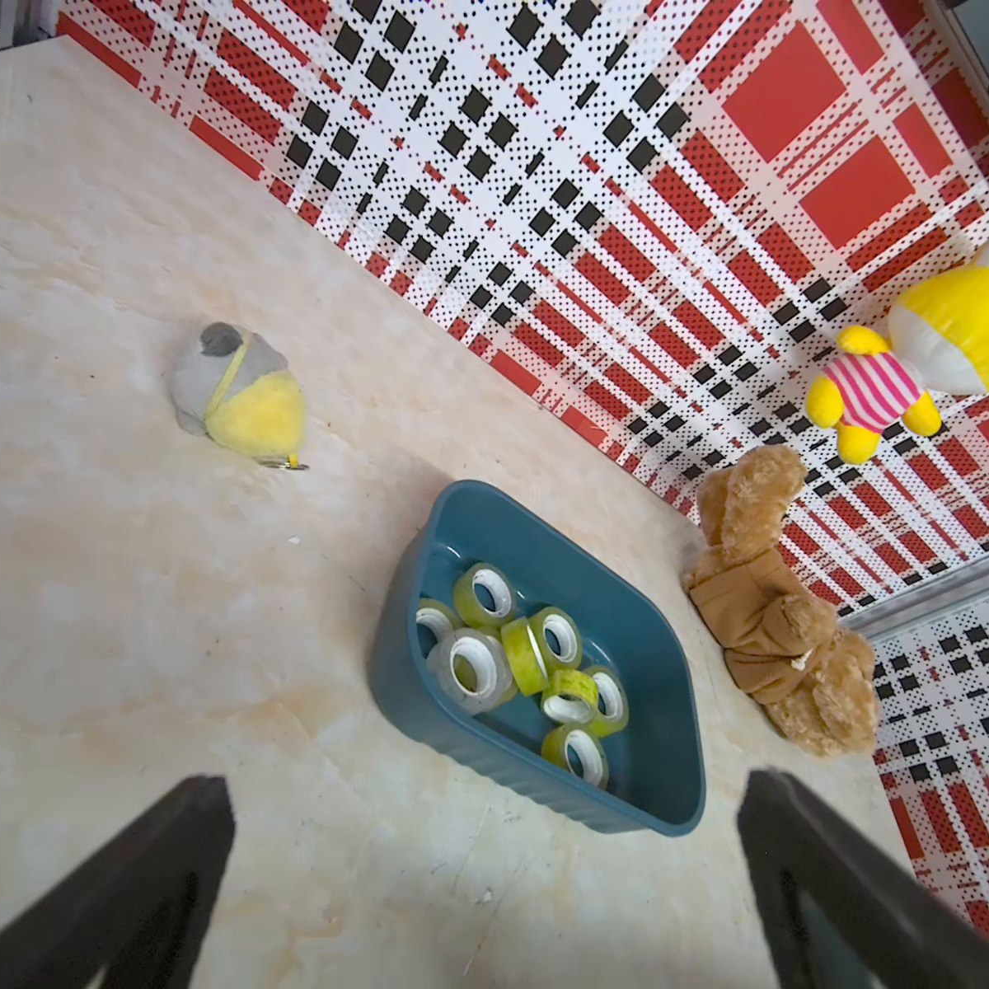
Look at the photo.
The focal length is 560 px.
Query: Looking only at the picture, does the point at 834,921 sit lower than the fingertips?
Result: Yes.
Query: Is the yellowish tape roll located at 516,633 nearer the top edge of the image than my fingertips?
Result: Yes.
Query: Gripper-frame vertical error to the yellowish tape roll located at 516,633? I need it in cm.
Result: 17.2 centimeters down.
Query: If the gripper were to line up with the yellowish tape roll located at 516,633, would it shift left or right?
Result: Right.
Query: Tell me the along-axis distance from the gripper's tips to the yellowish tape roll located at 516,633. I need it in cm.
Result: 24.2 centimeters.
